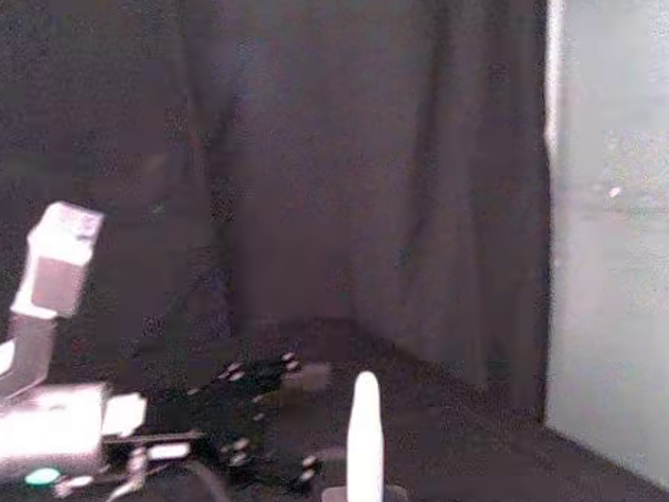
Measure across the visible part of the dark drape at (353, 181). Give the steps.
Real size ≈ 48.1 cm
Opposite edges: (209, 181), (547, 181)
Size in pixels = 547 - 209 = 338 px
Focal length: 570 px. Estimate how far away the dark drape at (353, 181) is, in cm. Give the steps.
Distance = focal length · real size / size in pixels = 570 · 48.1 / 338 = 81.1 cm
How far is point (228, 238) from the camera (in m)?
0.81
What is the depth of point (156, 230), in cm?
76.6
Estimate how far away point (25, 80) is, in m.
0.66
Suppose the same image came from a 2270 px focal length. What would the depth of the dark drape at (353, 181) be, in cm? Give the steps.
Distance = focal length · real size / size in pixels = 2270 · 48.1 / 338 = 323.0 cm
